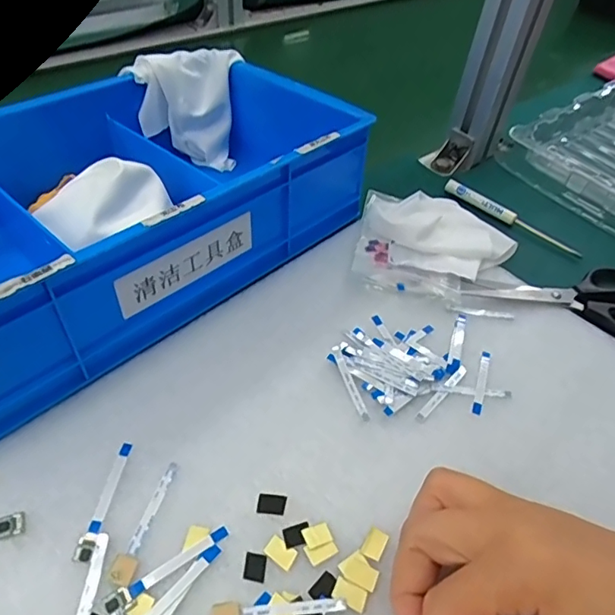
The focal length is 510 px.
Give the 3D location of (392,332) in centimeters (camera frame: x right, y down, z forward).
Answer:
(5.7, 1.7, 34.7)

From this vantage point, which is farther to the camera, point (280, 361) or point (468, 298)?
point (468, 298)

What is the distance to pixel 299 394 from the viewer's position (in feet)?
1.022

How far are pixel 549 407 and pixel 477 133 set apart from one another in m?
0.301

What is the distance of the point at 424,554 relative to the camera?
0.740 ft

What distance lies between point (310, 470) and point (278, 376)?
0.206 feet

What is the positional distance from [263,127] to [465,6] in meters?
0.508

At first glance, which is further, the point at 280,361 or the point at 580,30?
the point at 580,30

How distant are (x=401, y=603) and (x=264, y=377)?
0.469 ft

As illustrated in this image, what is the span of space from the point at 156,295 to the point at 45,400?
8.5 centimetres

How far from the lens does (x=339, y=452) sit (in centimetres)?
29.0

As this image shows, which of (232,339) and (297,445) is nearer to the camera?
(297,445)

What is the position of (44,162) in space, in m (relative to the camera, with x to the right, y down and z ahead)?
(-0.215, -0.118, 0.419)

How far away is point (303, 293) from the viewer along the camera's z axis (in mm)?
363

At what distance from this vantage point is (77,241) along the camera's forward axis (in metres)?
0.337

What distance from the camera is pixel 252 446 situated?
0.940 feet

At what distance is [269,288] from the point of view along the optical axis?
36.4 centimetres

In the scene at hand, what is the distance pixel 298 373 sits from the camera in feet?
1.050

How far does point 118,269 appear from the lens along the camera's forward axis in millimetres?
278

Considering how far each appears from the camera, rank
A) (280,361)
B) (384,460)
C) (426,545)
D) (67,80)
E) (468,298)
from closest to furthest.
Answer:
(426,545) < (384,460) < (280,361) < (468,298) < (67,80)

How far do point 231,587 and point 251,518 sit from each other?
3.3cm

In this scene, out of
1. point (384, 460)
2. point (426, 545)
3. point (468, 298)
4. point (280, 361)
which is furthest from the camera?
point (468, 298)

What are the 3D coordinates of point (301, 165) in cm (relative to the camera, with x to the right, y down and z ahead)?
(-0.4, -9.5, 34.6)
